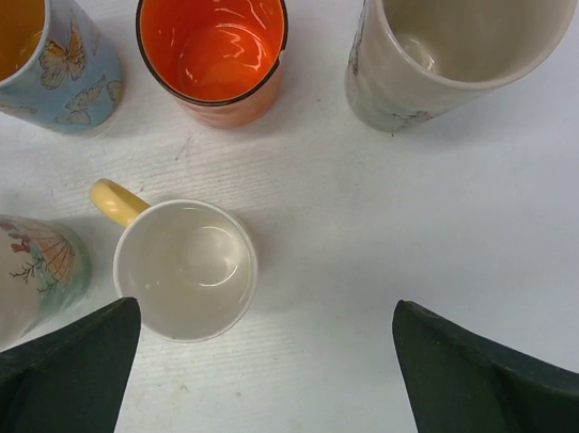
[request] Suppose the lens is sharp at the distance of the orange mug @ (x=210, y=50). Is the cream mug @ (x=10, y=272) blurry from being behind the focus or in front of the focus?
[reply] in front of the focus
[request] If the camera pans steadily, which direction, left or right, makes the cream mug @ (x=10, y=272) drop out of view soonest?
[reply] right
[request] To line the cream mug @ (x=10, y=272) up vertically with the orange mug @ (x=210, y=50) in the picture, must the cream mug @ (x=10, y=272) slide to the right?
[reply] yes
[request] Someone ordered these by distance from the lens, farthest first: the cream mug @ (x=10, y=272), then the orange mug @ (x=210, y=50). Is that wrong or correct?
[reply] wrong
